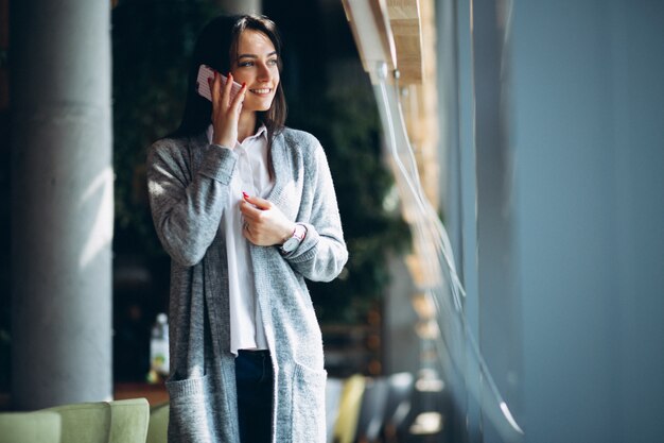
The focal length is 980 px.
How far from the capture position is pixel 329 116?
9.61 m

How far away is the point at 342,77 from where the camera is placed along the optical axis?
47.8ft

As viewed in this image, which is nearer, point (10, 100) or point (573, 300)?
point (573, 300)

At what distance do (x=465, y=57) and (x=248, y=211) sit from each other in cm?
196

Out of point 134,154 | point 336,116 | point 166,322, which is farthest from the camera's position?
point 336,116

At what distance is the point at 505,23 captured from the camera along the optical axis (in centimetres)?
279

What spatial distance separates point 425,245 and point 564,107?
373 centimetres

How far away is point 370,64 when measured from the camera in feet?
9.34

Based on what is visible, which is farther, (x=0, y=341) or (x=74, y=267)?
(x=0, y=341)

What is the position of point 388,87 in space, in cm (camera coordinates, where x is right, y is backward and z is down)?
(24, -422, -57)

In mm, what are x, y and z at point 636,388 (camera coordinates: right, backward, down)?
(456, -1473, 249)

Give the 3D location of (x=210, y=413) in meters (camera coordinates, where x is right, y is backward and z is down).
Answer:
(-0.22, -1.82, 0.36)

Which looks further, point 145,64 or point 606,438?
point 145,64

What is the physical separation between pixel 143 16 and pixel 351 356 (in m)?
8.81

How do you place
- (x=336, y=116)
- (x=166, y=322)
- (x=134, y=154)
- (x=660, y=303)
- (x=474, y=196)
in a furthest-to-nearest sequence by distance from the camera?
(x=336, y=116), (x=134, y=154), (x=166, y=322), (x=474, y=196), (x=660, y=303)

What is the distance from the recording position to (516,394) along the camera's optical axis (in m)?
2.82

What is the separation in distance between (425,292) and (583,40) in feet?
29.9

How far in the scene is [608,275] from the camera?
5.15ft

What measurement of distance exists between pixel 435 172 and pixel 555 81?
7266mm

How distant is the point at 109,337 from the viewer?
4.27 metres

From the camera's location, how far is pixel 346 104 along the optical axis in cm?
987

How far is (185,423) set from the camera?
180cm

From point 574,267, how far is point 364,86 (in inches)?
361
